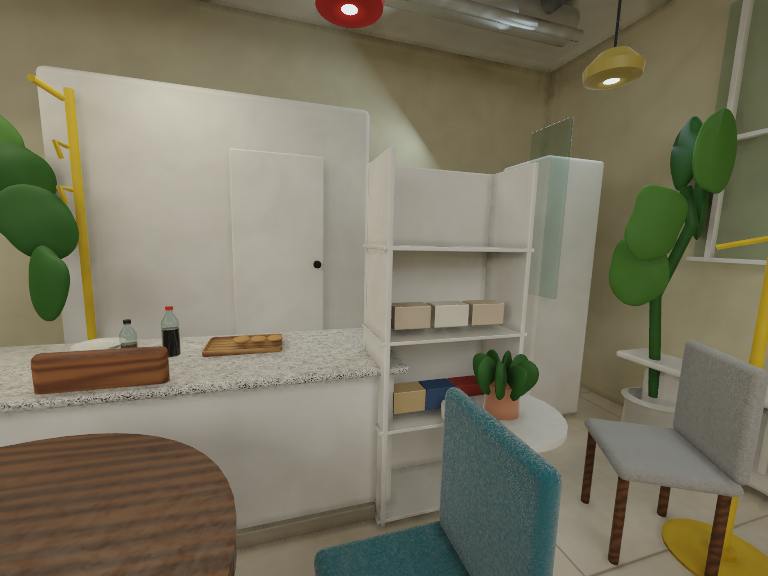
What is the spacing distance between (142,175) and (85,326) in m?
1.085

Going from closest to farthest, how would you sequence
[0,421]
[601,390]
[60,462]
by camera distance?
[60,462], [0,421], [601,390]

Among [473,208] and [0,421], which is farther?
[473,208]

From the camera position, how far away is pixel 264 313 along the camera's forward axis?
2586 millimetres

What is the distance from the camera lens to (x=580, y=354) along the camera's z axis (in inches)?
113.47

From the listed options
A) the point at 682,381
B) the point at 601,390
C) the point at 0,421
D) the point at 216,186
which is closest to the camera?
the point at 0,421

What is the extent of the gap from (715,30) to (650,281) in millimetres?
1835

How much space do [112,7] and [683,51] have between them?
438.5 cm

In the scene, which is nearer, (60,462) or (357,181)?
(60,462)

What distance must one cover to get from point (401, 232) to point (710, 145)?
6.291ft

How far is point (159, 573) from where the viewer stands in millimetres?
682

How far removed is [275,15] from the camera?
2.980 metres

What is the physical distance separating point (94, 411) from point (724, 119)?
11.720 ft

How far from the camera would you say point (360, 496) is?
1.787m

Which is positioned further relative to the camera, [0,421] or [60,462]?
[0,421]

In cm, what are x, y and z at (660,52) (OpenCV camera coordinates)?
(222.0, -189.1, 276.0)

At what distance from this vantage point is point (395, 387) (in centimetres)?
183.0

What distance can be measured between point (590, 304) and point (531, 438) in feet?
7.955

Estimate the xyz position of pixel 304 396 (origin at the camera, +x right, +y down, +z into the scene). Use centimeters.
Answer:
(-37.5, 51.2, 162.3)

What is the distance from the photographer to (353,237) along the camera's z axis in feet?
9.076

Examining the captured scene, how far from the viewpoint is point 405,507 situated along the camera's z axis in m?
1.829

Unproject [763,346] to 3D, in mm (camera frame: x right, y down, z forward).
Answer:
(1607, 248, 1455)

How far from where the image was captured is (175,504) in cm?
85.8
